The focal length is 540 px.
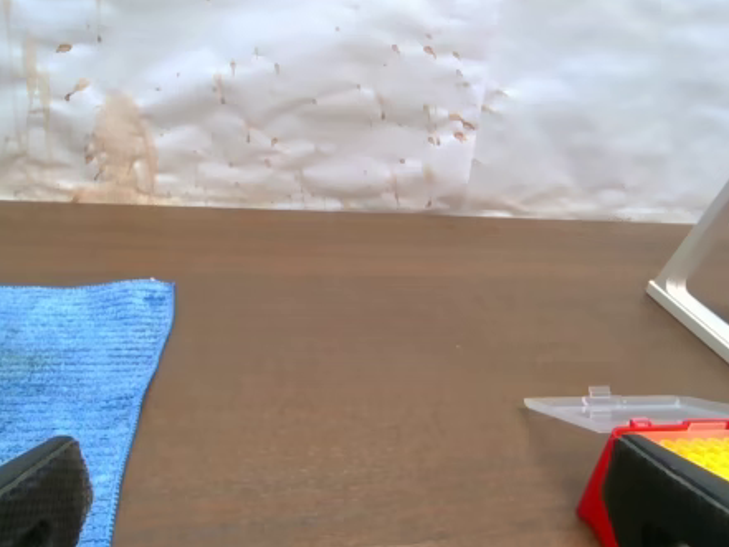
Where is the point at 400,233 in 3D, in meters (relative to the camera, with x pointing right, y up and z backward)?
(0.039, 0.044, -0.596)

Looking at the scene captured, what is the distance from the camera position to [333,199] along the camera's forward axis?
62.2 cm

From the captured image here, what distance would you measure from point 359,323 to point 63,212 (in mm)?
344

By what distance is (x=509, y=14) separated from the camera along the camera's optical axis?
567 millimetres

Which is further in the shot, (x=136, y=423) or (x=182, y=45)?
(x=182, y=45)

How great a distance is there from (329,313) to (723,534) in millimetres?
384

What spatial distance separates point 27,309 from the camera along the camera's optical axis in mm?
389

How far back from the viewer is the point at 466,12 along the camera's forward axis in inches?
21.95

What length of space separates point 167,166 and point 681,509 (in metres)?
0.58

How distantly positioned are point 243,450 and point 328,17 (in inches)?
16.74

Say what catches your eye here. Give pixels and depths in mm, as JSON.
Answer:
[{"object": "stained white wall", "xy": [247, 88], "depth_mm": 549}]

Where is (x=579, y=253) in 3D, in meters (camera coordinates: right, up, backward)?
(0.237, 0.022, -0.608)

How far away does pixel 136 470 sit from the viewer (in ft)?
0.95

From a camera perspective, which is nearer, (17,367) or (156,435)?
(156,435)

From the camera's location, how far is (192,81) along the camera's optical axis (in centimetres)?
53.6

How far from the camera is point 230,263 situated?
1.630 feet

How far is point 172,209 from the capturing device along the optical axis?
0.58 m

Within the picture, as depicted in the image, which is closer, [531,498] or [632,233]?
[531,498]
